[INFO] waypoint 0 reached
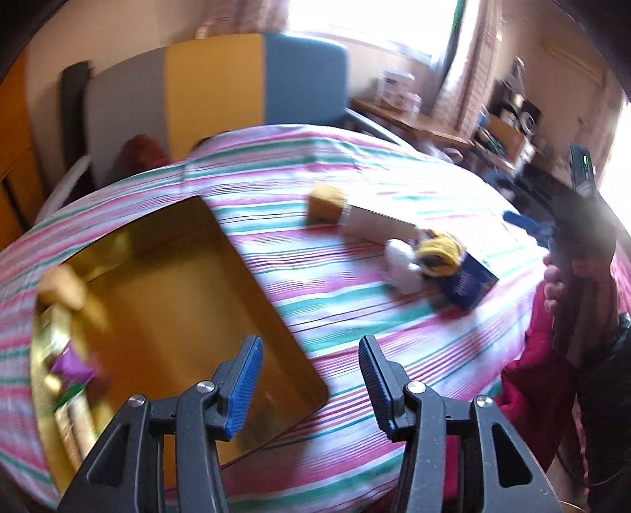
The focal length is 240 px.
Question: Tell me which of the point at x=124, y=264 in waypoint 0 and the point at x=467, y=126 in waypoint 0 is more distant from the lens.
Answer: point at x=467, y=126 in waypoint 0

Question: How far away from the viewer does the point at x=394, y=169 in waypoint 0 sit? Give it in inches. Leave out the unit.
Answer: 20.1

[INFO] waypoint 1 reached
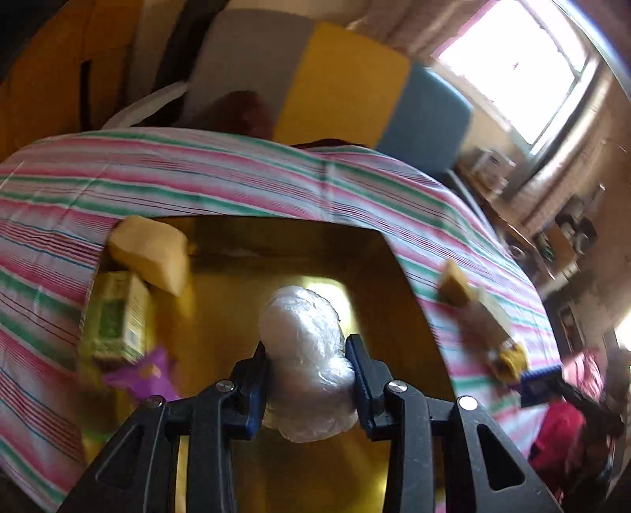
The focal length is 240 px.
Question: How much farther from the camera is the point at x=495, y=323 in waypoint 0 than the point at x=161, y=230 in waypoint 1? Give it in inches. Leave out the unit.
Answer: 4.3

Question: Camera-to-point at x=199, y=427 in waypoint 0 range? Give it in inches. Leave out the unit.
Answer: 2.1

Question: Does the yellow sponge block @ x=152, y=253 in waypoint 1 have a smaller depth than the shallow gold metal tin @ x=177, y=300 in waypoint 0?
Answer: Yes

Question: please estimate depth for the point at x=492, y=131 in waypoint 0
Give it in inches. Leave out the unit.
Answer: 53.1

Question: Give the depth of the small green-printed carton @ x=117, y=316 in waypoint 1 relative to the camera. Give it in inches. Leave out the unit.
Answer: 5.2

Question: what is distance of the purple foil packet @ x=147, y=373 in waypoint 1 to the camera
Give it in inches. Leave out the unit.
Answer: 4.7

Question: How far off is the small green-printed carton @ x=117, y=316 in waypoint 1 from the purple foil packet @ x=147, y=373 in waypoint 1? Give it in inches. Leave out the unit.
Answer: 2.0

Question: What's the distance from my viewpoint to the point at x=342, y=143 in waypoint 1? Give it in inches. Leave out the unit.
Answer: 18.9

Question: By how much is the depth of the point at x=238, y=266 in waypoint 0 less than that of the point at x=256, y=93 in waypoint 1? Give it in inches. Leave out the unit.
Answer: 16.6

